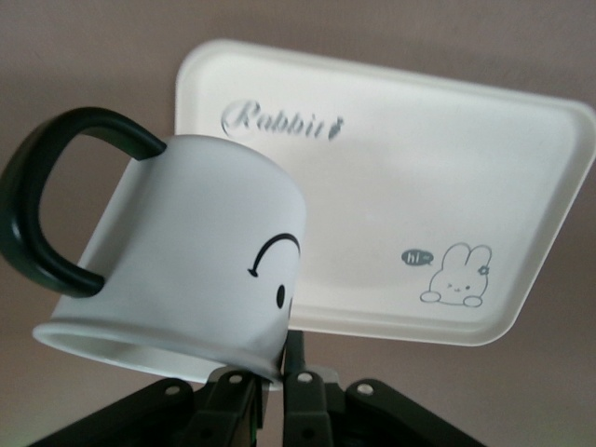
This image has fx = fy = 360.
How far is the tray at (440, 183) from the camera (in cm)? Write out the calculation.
Physical size ≈ 22.3 cm
Opposite edges: (347, 334), (394, 69)
Size in the image = sqrt((394 - 347)^2 + (334 - 69)^2) = 269 px
Depth = focal length * physical size / size in the image = 360 * 22.3 / 269 = 29.8 cm
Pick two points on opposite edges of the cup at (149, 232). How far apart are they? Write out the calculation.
Physical size ≈ 9.0 cm
Opposite edges: (121, 365), (169, 139)
Size in the image = sqrt((169 - 121)^2 + (365 - 139)^2) = 231 px
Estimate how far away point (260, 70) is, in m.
0.244
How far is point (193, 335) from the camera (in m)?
0.106
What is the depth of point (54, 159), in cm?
9.8
